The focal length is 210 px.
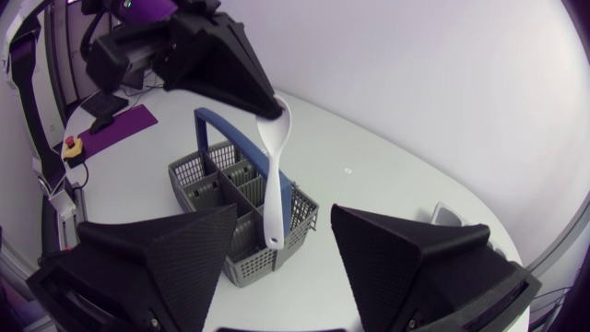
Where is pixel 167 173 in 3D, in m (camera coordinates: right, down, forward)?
(-0.298, 0.046, 0.463)

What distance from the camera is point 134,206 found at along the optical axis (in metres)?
0.370

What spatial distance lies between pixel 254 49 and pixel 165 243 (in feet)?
3.506

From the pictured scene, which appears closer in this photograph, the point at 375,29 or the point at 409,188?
the point at 409,188

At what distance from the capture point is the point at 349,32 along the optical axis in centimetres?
62.4

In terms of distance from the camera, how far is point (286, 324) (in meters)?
0.241

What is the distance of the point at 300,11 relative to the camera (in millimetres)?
698

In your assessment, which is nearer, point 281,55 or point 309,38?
point 309,38

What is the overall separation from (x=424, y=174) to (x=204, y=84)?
663 millimetres

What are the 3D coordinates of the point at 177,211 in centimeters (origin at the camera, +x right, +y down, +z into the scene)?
(-22.7, 11.7, 38.3)

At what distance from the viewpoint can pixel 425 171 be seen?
1.863 ft

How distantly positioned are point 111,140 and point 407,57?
1026mm

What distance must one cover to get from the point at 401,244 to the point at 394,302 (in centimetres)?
2.2

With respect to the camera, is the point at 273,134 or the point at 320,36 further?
the point at 320,36

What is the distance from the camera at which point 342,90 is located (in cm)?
75.4

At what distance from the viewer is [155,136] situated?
22.84 inches

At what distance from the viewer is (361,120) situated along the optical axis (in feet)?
2.464
